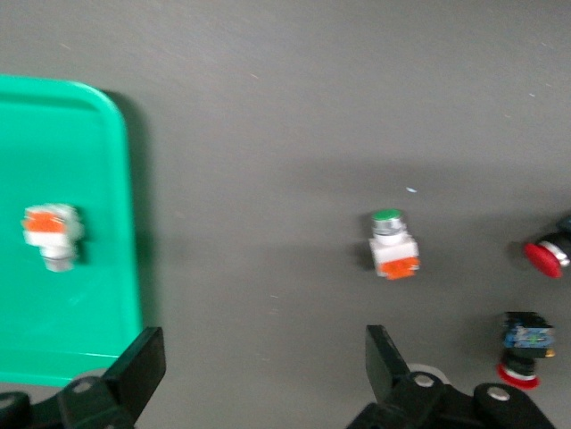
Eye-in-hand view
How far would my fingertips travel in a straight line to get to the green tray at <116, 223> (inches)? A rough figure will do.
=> 9 in.
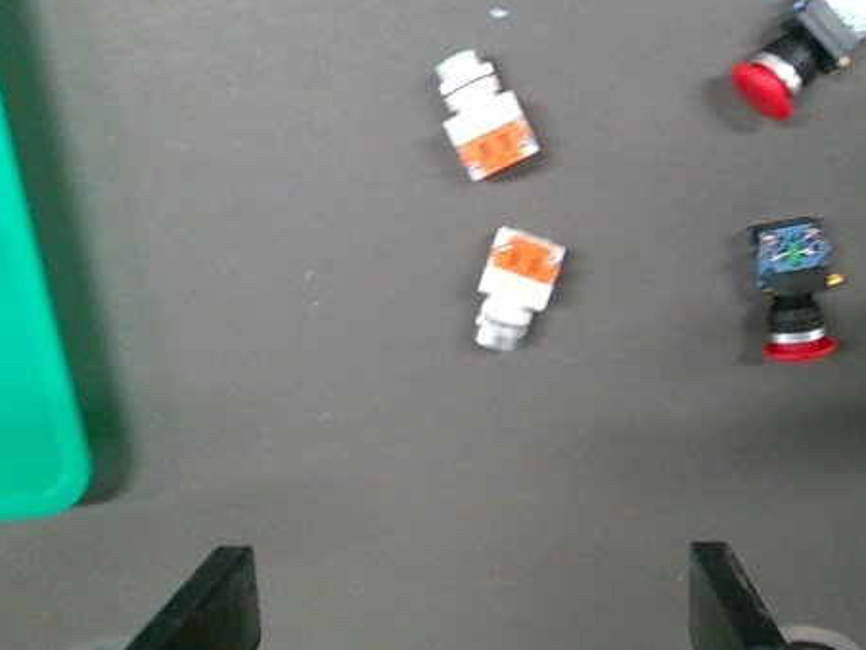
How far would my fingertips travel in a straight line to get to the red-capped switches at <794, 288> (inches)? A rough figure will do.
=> 11 in.
